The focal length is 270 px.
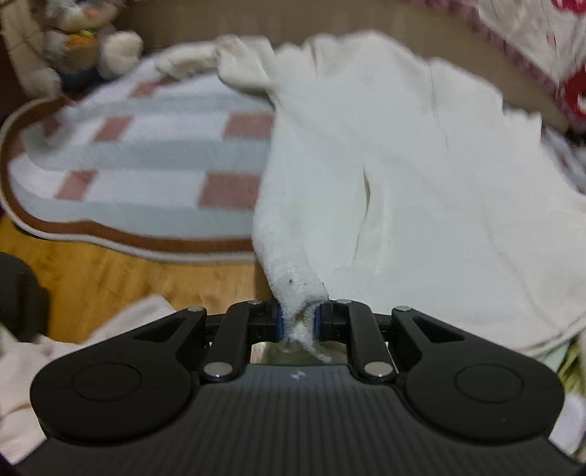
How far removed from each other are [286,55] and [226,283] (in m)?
0.470

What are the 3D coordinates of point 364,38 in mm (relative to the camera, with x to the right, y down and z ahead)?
(138, -386, 442)

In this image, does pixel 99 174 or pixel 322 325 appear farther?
pixel 99 174

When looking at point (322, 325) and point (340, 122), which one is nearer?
point (322, 325)

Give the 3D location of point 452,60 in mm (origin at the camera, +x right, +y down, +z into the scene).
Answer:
(408, -443, 524)

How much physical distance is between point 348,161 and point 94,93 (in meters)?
0.498

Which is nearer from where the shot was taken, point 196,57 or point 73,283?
point 73,283

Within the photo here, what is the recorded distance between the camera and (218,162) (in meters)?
0.282

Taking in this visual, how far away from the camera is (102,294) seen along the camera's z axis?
18.9 centimetres

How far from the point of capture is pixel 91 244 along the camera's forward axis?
214 millimetres

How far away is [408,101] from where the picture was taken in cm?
39.6

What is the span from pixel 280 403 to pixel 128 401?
0.112ft

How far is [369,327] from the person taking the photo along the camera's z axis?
0.274ft

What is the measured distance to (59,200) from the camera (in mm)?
238

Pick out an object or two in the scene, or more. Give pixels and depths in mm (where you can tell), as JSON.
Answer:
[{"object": "striped rug", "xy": [146, 161], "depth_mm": 278}, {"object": "cream fleece jacket", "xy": [421, 175]}]

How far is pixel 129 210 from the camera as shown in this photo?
238mm

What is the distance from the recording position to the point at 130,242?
21.9 centimetres

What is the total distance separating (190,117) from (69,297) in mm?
267
